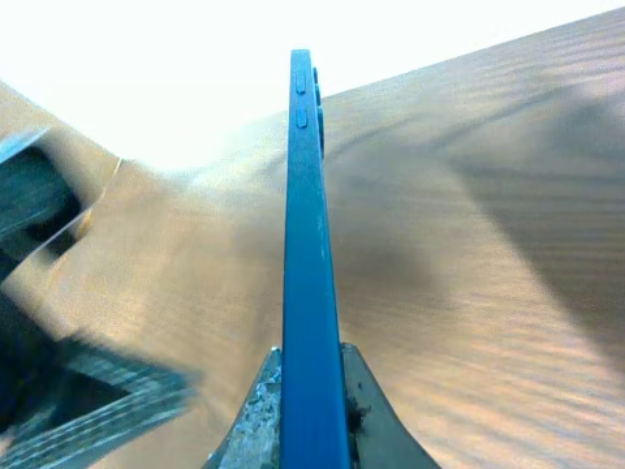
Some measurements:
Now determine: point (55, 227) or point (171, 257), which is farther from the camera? point (171, 257)
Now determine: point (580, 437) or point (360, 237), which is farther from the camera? point (360, 237)
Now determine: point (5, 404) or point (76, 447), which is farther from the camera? point (5, 404)
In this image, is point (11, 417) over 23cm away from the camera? no
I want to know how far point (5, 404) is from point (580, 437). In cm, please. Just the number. 24.3
